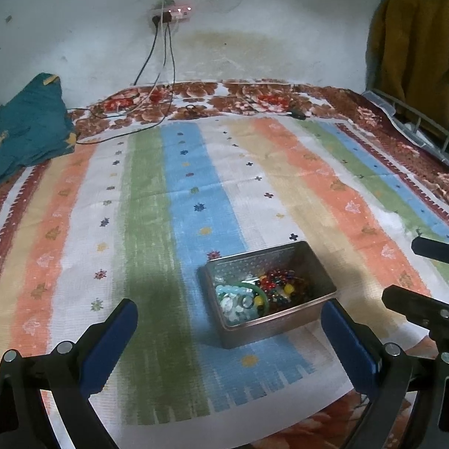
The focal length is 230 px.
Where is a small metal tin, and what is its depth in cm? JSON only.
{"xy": [295, 255], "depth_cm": 31.7}
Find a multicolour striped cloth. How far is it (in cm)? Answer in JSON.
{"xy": [102, 223], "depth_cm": 38.6}
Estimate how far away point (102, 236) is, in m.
0.37
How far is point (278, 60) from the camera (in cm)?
86.6
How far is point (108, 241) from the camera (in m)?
0.36
